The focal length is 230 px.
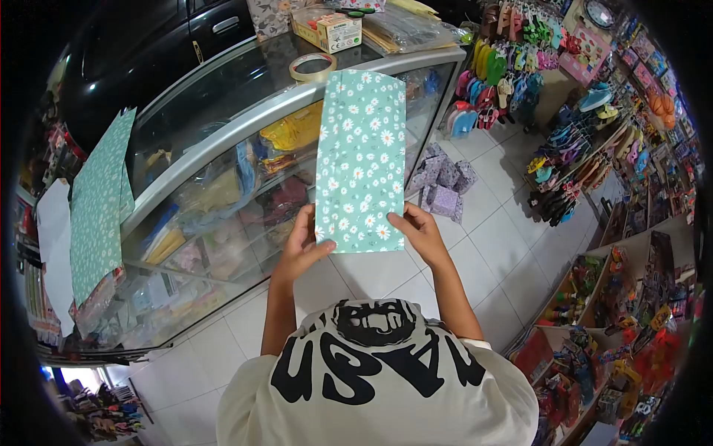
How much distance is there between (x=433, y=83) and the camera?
0.527 metres

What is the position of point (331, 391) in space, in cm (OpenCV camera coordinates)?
(-2.9, 15.1, 17.3)

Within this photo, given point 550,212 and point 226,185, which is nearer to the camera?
point 226,185

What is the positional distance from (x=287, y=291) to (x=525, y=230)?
5.555ft

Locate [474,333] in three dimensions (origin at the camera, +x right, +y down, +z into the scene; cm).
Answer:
(19.6, 18.0, 33.8)

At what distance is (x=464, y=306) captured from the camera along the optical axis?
0.342m

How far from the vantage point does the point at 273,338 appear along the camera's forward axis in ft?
1.049

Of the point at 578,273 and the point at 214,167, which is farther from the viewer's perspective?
the point at 578,273

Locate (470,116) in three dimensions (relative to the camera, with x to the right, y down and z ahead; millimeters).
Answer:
(712, -754, 1257)

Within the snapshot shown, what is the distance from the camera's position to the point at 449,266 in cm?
34.3

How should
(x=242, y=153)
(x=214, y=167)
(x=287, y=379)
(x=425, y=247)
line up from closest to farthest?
(x=287, y=379) < (x=425, y=247) < (x=214, y=167) < (x=242, y=153)

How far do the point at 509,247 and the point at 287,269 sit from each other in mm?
1565

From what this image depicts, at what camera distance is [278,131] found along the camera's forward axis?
0.501 meters

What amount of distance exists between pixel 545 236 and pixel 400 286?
1.201 m

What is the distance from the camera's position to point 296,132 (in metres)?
0.493

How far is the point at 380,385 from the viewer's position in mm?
181

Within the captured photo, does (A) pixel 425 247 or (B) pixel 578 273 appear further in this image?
(B) pixel 578 273

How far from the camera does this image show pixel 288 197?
723mm

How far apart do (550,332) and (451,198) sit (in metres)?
1.046

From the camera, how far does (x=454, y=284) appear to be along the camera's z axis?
34.1 cm

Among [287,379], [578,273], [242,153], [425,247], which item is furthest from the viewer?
[578,273]

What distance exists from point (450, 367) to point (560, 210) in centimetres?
148.5

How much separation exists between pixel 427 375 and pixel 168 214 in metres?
0.564
